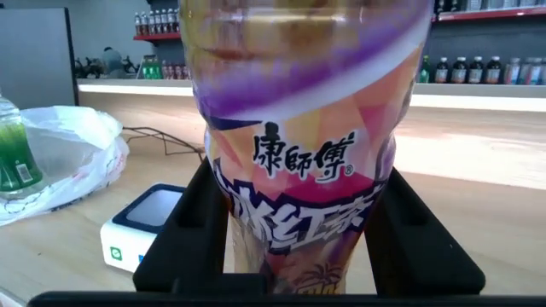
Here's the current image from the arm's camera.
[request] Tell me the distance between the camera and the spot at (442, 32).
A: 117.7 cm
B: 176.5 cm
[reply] B
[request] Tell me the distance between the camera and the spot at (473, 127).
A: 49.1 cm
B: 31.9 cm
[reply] A
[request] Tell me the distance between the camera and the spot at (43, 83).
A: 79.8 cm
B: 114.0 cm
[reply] A
